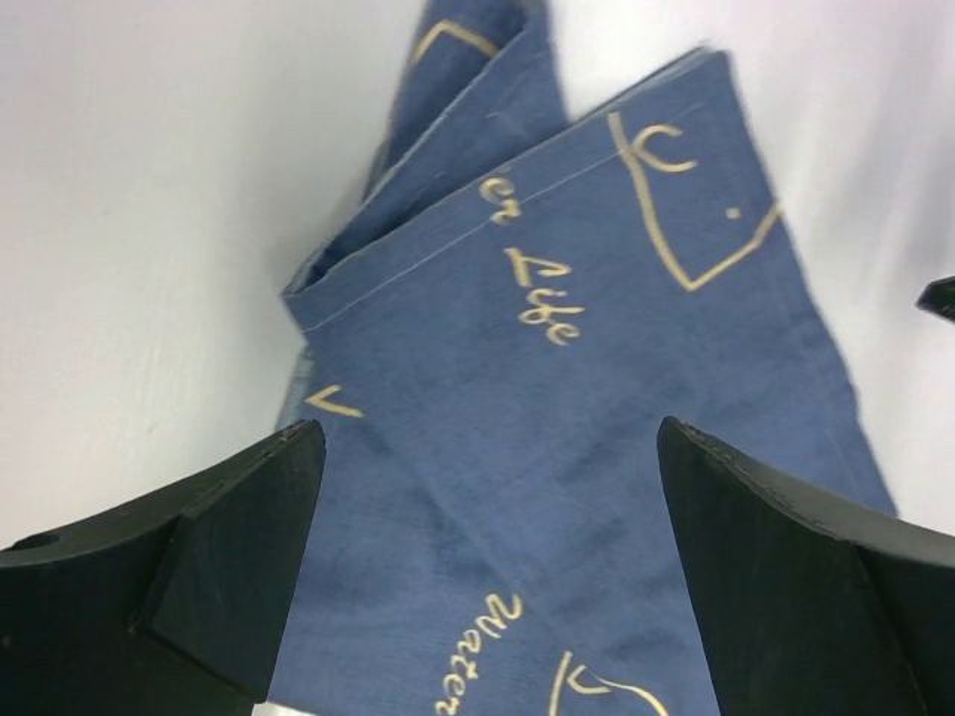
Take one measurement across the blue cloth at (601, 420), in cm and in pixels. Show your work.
Real size ≈ 30.7 cm
Opposite edges: (350, 516), (829, 335)
Size in the image = sqrt((829 - 350)^2 + (516 - 335)^2) = 512 px
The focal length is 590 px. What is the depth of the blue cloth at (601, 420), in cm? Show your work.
Distance from the camera = focal length * real size / size in the image = 590 * 30.7 / 512 = 35.4 cm
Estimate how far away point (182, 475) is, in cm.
30.2
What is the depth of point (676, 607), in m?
0.37
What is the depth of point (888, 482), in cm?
38.9
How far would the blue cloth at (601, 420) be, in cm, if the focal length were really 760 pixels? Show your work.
Distance from the camera = focal length * real size / size in the image = 760 * 30.7 / 512 = 45.6 cm
